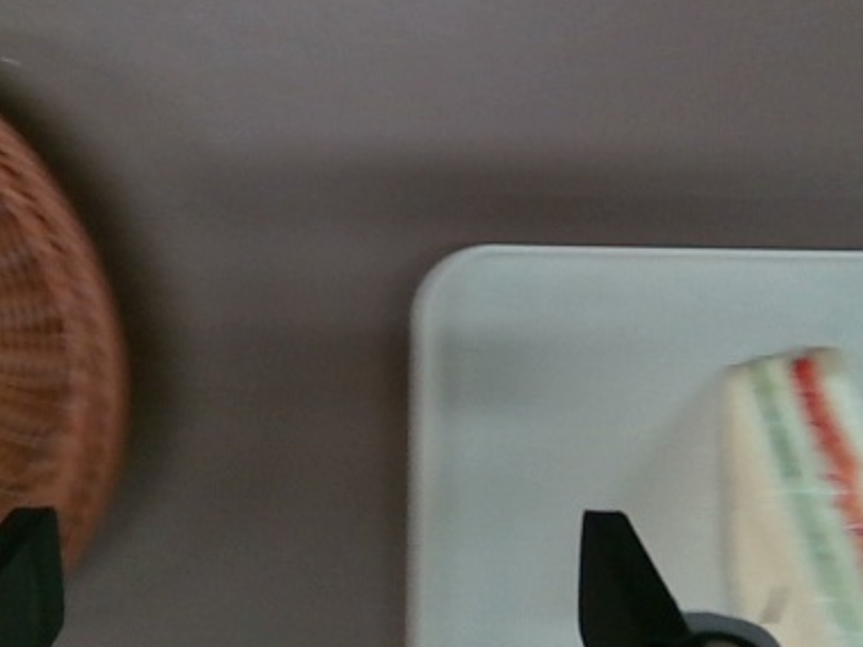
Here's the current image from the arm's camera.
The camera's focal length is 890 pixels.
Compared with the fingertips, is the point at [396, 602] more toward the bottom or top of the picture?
Bottom.
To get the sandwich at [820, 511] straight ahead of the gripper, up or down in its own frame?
Down.
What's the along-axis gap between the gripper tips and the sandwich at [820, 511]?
17.6 cm.
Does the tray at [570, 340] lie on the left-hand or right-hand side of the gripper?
Right.
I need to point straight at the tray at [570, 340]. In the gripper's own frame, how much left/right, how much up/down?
Right 9.4 cm, down 3.4 cm.
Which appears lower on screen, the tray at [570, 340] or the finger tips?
The finger tips.
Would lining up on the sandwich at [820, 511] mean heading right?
Yep.
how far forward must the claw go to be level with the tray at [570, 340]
23.5 cm.
